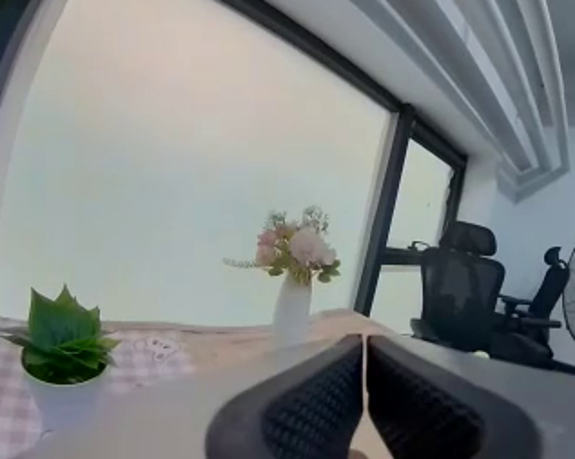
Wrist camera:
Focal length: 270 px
(1) Next, the distance between the spot at x=116, y=287 and the spot at x=546, y=113. In meters, please. Tell me briefly.
Solution: About 2.58 m, straight-line.
(2) I'm trying to tell which is farther from the camera, the spot at x=318, y=68 or the spot at x=354, y=178. Tell me briefly.
Solution: Farther: the spot at x=354, y=178
(3) closer one? the spot at x=546, y=113 / the spot at x=546, y=196
Answer in a sentence.
Solution: The spot at x=546, y=113 sits closer.
